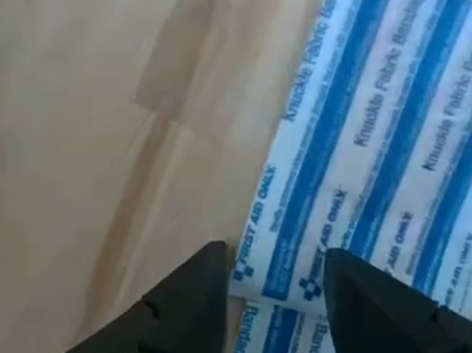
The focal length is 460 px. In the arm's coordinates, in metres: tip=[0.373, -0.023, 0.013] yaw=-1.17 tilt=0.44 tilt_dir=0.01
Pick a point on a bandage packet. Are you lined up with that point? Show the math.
Bandage packet: pixel (400, 147)
Spot straight below the gripper: (274, 266)
Offset right in the picture ≈ 0.032 m
Offset up in the picture ≈ 0.030 m
Picture right, in the arm's axes = (cos(yaw), sin(yaw)) = (cos(-1.17), sin(-1.17)) = (0.390, -0.921)
Picture up, in the arm's axes = (-sin(yaw), cos(yaw)) = (0.921, 0.390)
Move = offset right × picture right + offset up × picture up = 0.032 × (0.390, -0.921) + 0.030 × (0.921, 0.390) = (0.040, -0.018) m
Target = tip + move = (0.373, -0.023) + (0.040, -0.018) = (0.413, -0.041) m
Distance to move = √(0.040² + (-0.018)²) = 0.044 m
Lined up (within 0.02 m)? 0.044 ≥ 0.02, so no
